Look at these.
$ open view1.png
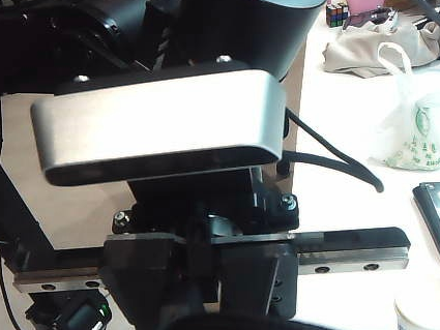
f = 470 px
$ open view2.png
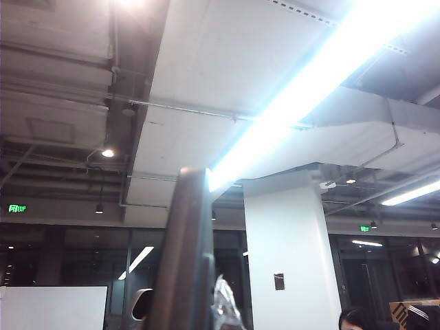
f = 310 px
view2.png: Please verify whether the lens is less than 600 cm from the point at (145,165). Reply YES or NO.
YES
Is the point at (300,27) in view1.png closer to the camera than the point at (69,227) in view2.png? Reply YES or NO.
YES
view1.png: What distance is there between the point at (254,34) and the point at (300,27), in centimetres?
about 2.1 cm
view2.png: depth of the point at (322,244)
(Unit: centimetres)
about 360.8 cm
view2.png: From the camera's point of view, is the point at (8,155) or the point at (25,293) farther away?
the point at (8,155)
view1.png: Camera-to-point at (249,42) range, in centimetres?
about 19.6 cm
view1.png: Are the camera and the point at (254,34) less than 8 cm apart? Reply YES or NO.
NO
